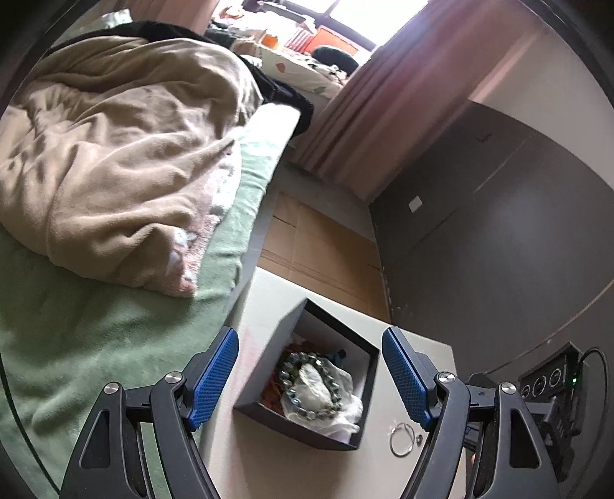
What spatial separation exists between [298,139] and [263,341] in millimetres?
1401

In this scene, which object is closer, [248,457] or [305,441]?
[248,457]

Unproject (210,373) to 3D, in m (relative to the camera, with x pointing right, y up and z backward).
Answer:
(-0.038, -0.041, -0.079)

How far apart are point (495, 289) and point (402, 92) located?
46.19 inches

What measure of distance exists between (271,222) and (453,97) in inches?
53.37

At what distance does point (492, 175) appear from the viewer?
776mm

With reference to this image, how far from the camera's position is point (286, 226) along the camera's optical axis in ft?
3.563

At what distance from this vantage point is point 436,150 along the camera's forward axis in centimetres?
119.0

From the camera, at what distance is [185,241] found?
214 mm

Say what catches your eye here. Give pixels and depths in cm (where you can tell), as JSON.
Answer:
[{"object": "bed", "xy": [77, 326]}, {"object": "crumpled clear plastic bag", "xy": [349, 410]}, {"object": "beige blanket", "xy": [115, 173], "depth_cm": 16.2}, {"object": "beaded bracelet", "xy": [311, 384]}, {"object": "white worktop", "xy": [269, 292], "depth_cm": 27.4}, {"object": "thin metal hoop", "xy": [401, 440]}]

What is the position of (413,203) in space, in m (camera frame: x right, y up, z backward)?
(0.613, 0.367, -1.252)

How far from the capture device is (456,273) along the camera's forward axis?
83.6 cm

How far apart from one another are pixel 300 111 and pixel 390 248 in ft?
2.914

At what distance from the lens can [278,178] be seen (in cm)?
130.0

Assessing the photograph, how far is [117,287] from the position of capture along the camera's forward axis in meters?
0.172

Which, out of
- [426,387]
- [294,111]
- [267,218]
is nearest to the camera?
[426,387]

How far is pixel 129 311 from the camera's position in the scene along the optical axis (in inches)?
6.65

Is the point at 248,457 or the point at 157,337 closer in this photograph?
the point at 248,457
